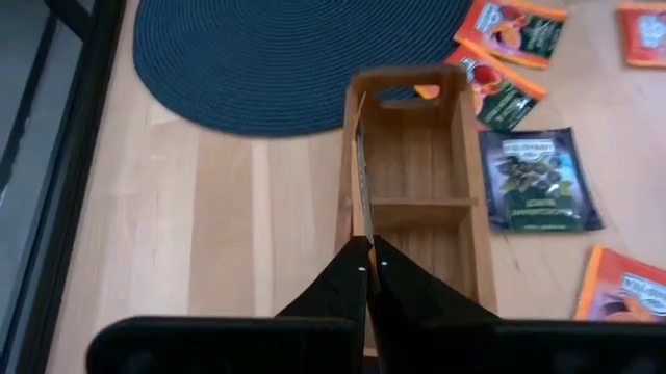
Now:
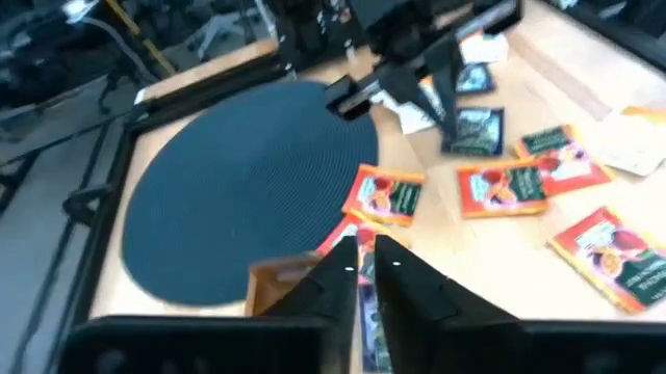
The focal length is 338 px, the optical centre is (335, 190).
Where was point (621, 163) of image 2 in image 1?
out of view
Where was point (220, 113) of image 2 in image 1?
out of view
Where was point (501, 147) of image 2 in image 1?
out of view
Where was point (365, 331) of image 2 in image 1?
[489, 184]
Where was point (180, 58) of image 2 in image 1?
out of view
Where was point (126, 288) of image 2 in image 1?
[145, 106]
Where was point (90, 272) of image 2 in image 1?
[93, 81]
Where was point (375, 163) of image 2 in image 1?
out of view
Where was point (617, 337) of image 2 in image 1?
on the gripper
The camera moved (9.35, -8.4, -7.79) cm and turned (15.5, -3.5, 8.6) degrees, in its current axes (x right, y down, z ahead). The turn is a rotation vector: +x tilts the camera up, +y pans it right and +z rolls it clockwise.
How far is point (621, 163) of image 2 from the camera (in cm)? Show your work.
Match in image 1: out of view, so can't triangulate
Depth by eye: about 31.7 cm
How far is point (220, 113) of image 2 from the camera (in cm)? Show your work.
Match in image 1: out of view, so can't triangulate
Depth by eye: about 57.6 cm
